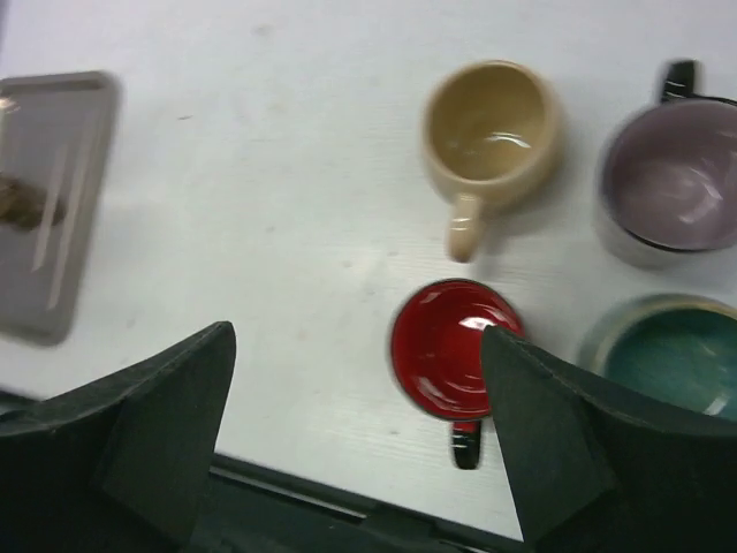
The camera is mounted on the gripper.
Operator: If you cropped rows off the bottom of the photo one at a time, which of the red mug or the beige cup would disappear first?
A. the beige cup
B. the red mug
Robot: B
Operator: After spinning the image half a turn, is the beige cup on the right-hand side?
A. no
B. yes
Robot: A
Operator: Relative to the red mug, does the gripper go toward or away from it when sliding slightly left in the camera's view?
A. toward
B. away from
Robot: B
